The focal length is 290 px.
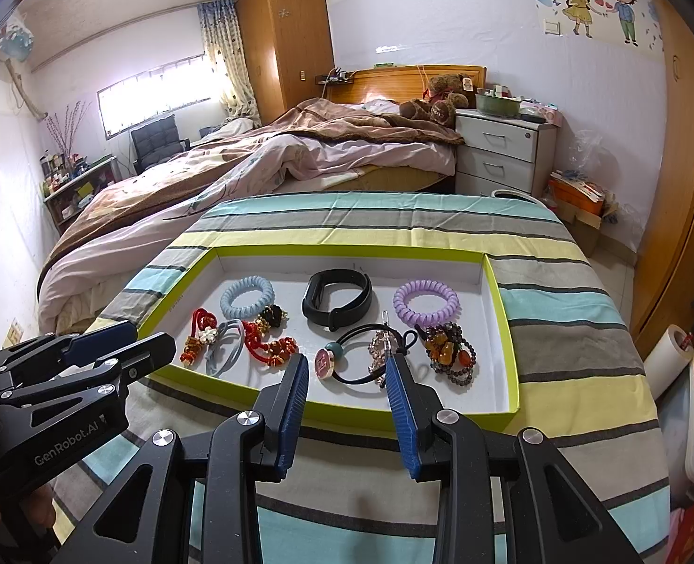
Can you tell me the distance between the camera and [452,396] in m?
0.167

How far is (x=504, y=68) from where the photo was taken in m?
1.097

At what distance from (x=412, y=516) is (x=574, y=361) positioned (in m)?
0.163

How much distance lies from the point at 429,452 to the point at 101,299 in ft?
2.719

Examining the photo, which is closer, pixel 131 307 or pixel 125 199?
pixel 131 307

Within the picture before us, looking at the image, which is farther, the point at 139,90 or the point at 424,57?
the point at 139,90

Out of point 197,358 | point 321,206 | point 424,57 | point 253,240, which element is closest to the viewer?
point 197,358

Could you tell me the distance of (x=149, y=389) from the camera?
188 mm

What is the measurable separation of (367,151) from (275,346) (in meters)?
0.953

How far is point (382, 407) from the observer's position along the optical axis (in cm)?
16.8

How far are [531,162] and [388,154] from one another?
0.603m

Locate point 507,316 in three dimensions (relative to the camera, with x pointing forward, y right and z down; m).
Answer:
(0.213, 0.134, 0.028)

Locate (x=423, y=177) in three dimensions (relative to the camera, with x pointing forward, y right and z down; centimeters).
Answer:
(114.9, 32.7, -44.8)

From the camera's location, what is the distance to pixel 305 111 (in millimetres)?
1877

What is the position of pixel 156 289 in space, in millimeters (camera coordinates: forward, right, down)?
(293, -229, 7)

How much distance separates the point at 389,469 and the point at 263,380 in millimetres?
105

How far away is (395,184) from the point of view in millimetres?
1084

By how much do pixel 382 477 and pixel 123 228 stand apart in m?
0.840

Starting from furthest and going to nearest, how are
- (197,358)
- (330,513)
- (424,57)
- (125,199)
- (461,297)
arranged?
(424,57) → (125,199) → (461,297) → (197,358) → (330,513)

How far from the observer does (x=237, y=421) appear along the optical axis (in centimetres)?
7.4

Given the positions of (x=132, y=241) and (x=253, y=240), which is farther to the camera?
(x=132, y=241)

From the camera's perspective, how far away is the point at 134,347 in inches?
4.72

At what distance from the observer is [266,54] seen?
1.856 meters
